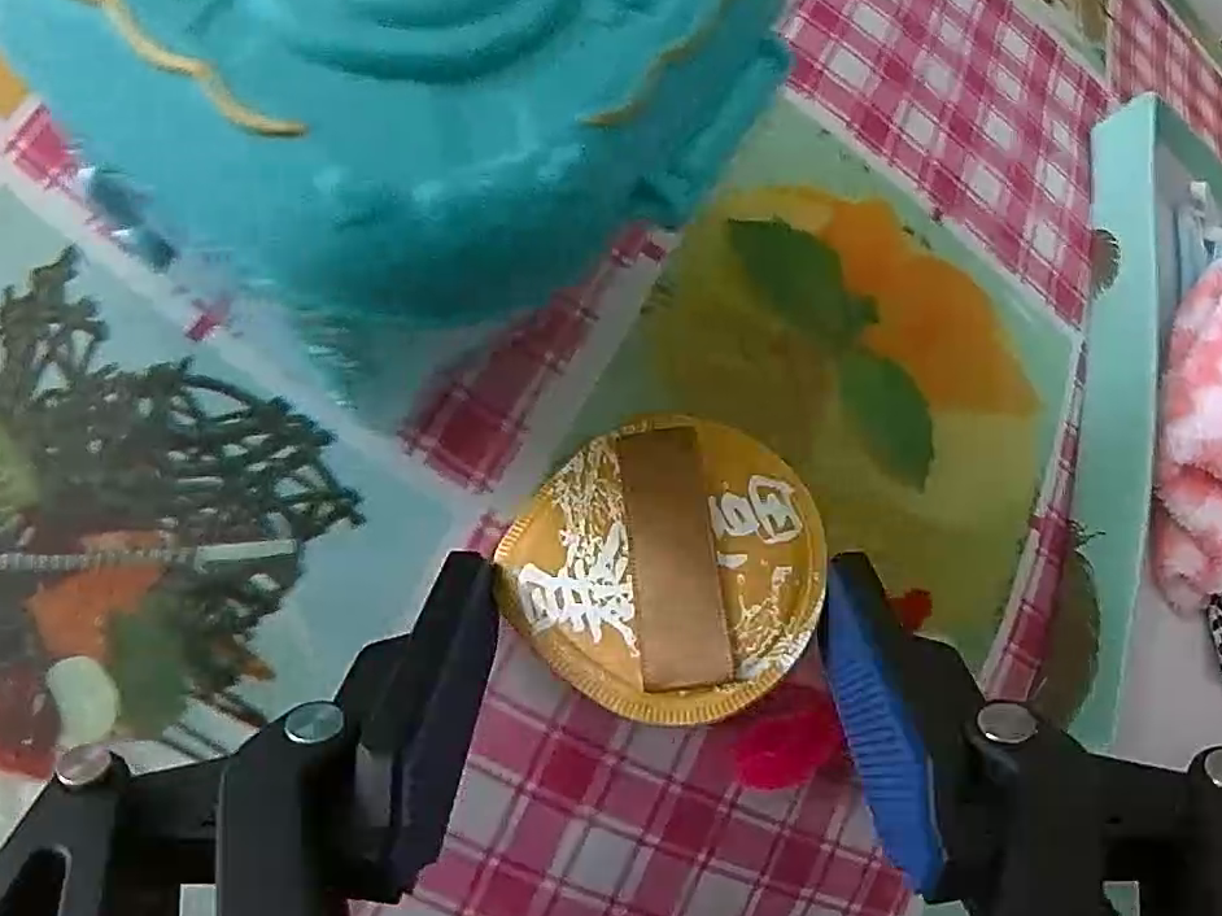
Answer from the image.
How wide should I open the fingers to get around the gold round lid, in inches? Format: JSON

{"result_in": 1.9}

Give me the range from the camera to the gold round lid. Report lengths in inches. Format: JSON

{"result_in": 4.6}

